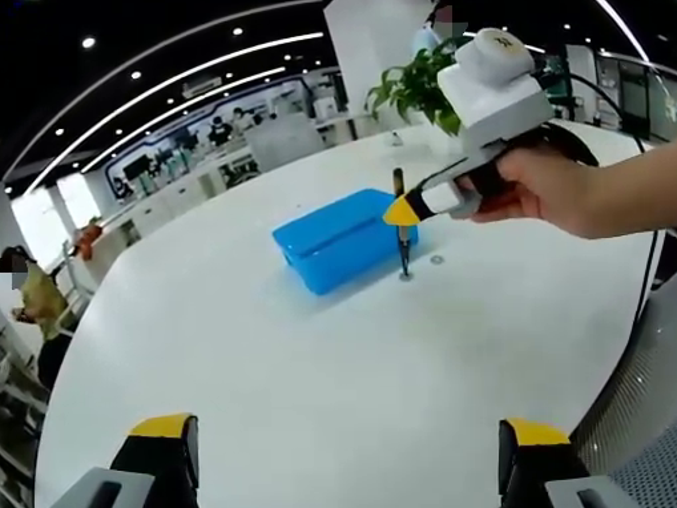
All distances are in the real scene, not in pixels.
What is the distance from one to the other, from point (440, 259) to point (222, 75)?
18.767 feet

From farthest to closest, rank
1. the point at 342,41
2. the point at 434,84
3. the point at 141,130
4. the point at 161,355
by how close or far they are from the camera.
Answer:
the point at 141,130 > the point at 342,41 > the point at 434,84 > the point at 161,355

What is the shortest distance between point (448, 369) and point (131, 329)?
19.65 inches

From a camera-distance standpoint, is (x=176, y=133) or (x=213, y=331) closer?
(x=213, y=331)

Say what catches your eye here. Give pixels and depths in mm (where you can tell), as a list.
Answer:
- tweezers (403, 252): 290 mm
- container (342, 238)

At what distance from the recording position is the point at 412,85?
0.627 meters

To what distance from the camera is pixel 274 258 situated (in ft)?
1.417

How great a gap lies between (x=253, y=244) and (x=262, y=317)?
222mm

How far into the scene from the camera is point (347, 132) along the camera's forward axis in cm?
369.1

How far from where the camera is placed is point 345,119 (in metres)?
2.828

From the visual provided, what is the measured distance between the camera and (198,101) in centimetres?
431.4

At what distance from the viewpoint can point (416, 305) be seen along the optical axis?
268mm

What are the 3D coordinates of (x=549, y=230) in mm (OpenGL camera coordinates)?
(286, 40, -305)

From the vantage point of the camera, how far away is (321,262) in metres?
0.304

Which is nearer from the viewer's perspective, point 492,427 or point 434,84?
point 492,427

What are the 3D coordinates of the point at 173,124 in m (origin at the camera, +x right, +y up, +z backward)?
(-3.112, 2.522, -4.271)

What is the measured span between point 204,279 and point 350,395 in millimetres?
351

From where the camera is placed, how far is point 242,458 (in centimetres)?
17.2
